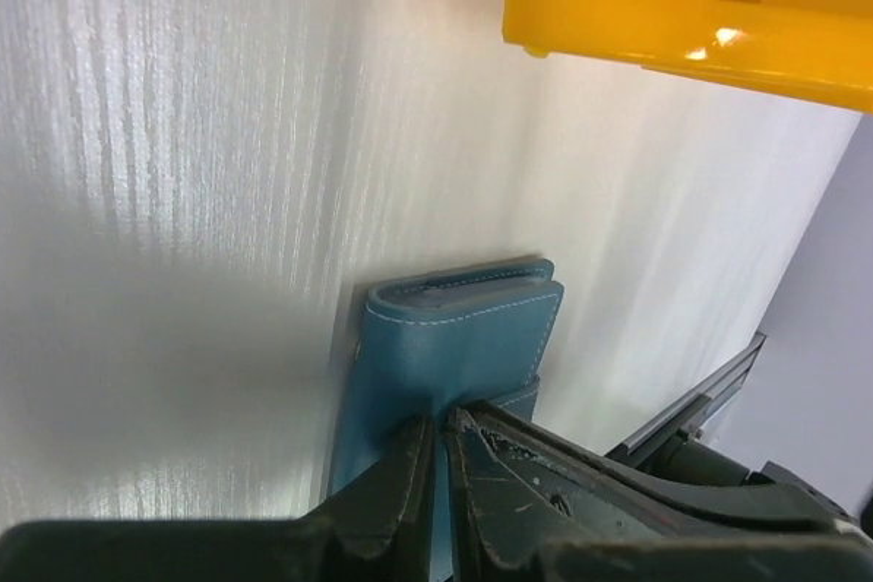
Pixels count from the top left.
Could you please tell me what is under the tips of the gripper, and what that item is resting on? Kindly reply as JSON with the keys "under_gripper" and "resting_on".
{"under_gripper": "blue wallet-like item with stitched edges", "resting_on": "white table"}

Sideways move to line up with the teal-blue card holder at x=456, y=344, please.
That's 0.5 centimetres to the right.

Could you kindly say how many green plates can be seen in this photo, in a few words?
None, no green plates visible

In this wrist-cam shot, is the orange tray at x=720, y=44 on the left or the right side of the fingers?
Right, judging by the image.

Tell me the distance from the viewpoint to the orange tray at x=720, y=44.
Looks like 8.9 centimetres.

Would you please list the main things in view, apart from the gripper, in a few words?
Blue stitched wallet-like item, yellow-orange plastic object, white table

